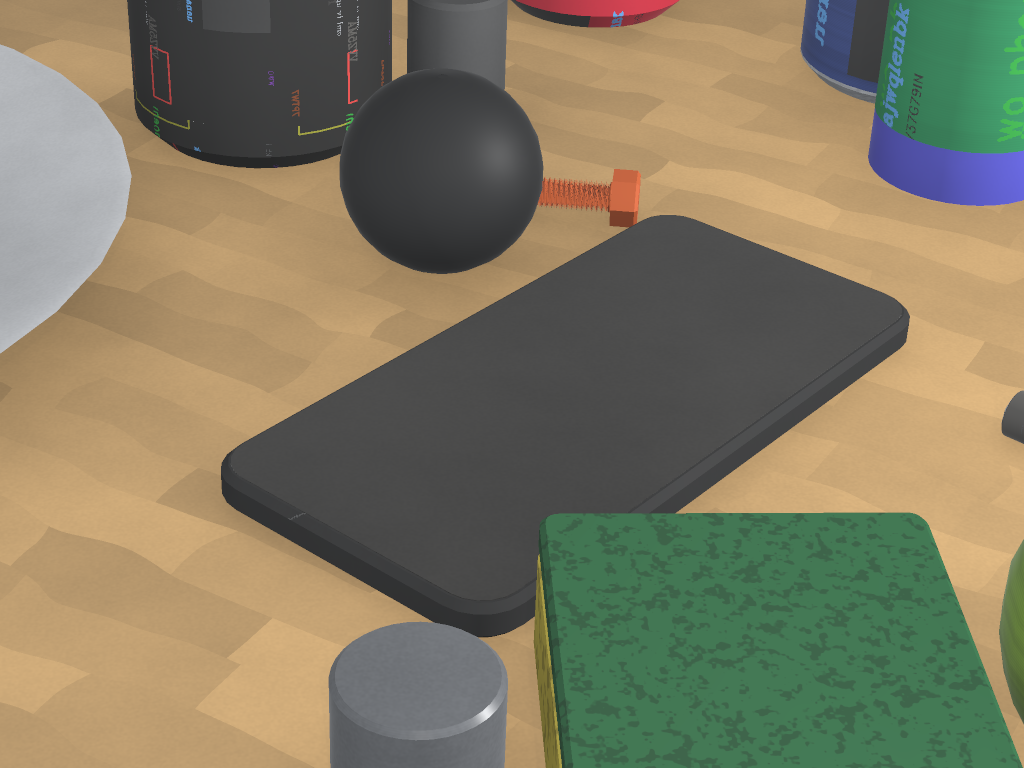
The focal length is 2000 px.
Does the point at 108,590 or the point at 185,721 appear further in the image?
the point at 108,590

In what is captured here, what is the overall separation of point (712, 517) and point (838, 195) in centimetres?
19.5

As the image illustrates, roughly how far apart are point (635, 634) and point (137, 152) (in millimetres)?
262

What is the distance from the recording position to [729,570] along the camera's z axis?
0.34 meters

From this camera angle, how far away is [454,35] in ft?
1.75

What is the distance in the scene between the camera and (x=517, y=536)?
0.38 m

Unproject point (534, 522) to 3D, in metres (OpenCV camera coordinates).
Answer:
(0.004, 0.026, 0.381)

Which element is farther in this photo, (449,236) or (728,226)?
(728,226)

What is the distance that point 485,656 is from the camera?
0.33 m

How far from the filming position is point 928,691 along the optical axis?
31.1 cm

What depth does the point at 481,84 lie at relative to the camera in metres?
0.46

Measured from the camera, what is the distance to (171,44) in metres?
0.51

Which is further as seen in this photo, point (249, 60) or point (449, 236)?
point (249, 60)

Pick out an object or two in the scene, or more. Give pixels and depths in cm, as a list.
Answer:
- phone (561, 414): 41.3 cm
- ball (441, 170): 44.8 cm

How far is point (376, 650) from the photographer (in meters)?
0.33

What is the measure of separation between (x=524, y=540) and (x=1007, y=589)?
0.307 ft

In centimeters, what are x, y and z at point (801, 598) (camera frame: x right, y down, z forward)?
(4.8, 3.5, 33.0)

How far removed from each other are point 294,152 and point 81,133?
0.06 metres
